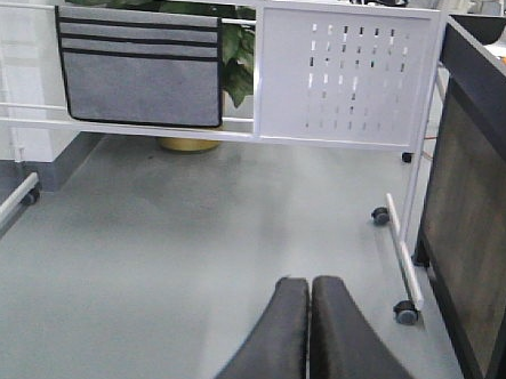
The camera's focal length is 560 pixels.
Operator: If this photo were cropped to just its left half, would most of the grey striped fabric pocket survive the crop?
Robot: Yes
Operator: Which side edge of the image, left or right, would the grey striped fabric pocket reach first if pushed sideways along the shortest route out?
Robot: Left
